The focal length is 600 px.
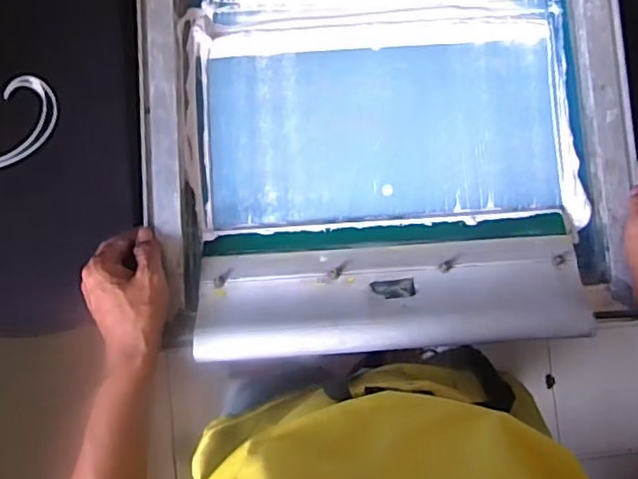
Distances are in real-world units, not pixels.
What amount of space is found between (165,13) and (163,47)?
0.117 feet

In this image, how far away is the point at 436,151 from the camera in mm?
587

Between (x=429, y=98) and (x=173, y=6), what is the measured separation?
0.868ft

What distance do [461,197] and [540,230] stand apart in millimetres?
82

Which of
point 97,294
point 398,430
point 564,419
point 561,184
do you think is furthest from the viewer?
point 564,419

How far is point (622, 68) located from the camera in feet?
1.844

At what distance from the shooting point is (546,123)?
0.585m

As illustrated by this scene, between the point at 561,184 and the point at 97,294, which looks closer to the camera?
the point at 97,294

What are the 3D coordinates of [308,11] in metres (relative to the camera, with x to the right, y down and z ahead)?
(-0.009, -0.231, 0.618)

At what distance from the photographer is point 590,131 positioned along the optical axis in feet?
1.860

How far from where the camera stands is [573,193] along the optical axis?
1.877 ft

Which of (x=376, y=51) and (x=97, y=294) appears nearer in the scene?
(x=97, y=294)

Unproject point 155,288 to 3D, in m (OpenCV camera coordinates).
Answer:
(-0.138, 0.042, 0.521)

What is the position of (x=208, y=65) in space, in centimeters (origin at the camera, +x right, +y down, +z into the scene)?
(-11.0, -17.3, 61.6)

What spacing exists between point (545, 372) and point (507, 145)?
0.887 meters

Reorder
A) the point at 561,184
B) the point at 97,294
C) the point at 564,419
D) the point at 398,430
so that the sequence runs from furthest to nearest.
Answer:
the point at 564,419, the point at 561,184, the point at 97,294, the point at 398,430

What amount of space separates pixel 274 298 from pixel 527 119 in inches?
11.96

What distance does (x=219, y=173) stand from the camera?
60.2 cm

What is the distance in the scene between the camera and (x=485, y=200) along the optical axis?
581 mm

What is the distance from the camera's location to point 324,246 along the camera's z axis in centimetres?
56.9

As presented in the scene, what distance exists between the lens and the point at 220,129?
609mm

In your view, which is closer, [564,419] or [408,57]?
[408,57]

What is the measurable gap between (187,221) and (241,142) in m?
0.095
